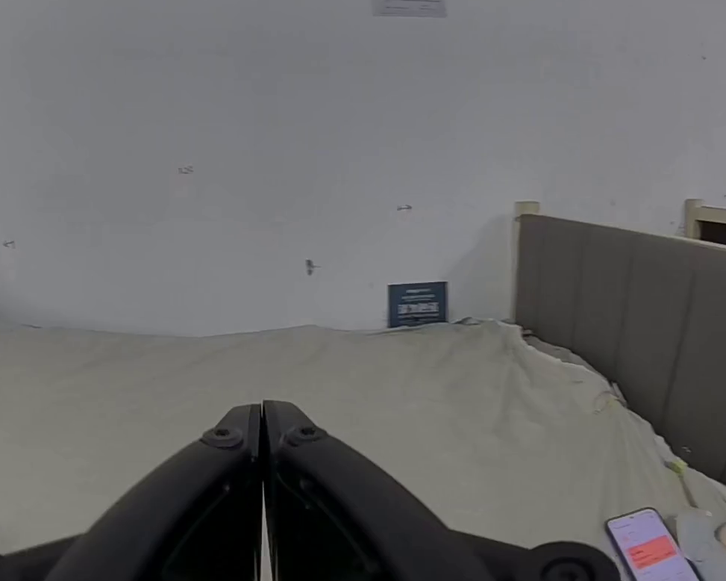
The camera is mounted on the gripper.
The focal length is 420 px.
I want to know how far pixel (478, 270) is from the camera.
1255 millimetres.
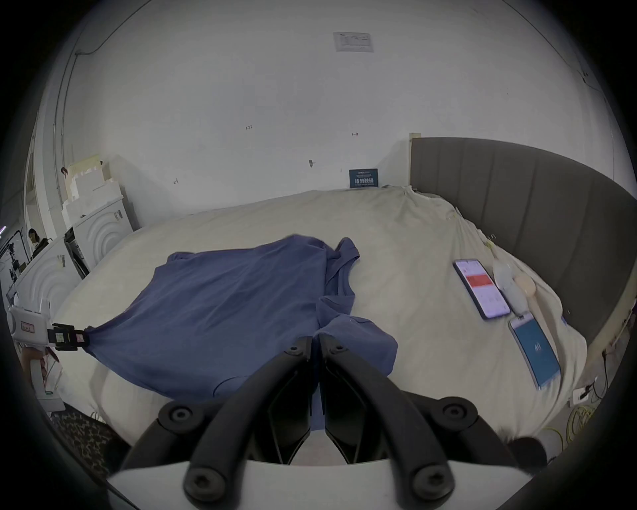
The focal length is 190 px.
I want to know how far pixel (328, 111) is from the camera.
864 millimetres.
